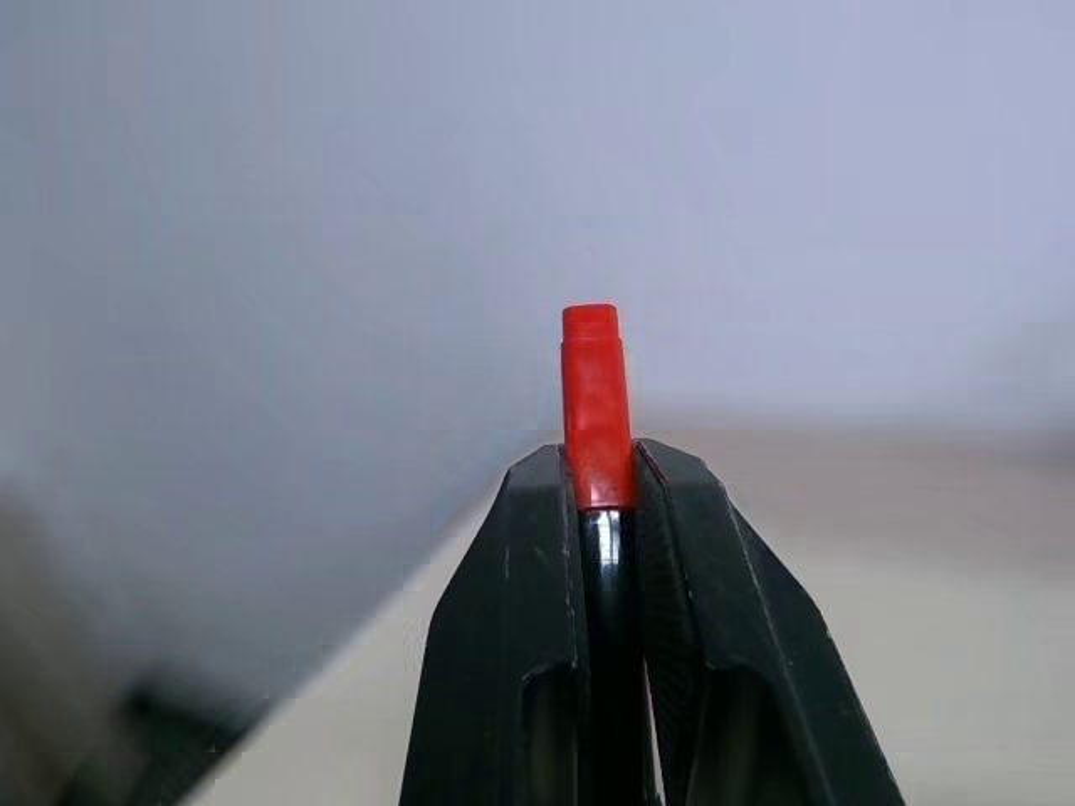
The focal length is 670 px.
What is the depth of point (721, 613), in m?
0.06
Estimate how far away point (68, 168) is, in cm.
80.7
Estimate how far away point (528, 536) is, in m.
0.07
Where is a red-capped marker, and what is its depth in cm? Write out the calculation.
Location: (588, 405)
Edge pixels: (563, 409), (629, 405)
Apparent size = √((629 - 563)² + (409 - 405)²) = 66 px
True size ≈ 1.0 cm
Depth = focal length · true size / apparent size = 670 · 1.0 / 66 = 10.2 cm
